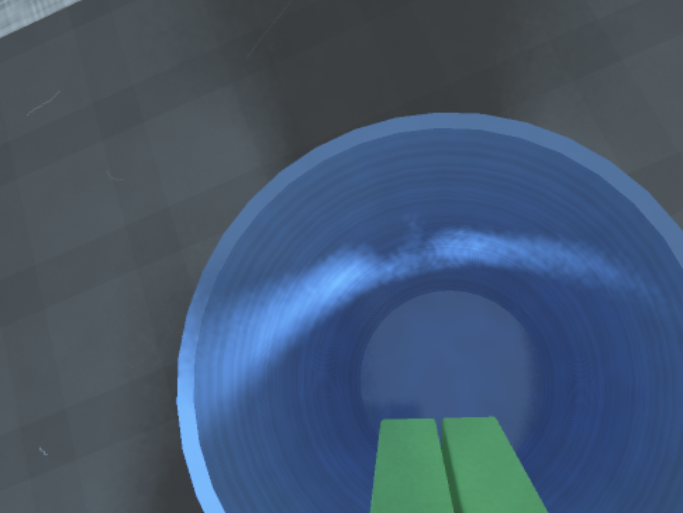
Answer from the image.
Operator: From this vantage point, how far off is the cup at pixel (x=455, y=324)? I need it in millimeters. Digits only.
Robot: 168
Operator: depth of the surface at (x=571, y=175)
I need it in millimeters. Digits only.
Robot: 92
Operator: Judging by depth only, is the surface at (x=114, y=35) nearer to the viewer than the surface at (x=538, y=83)? Return a boolean.
Robot: False
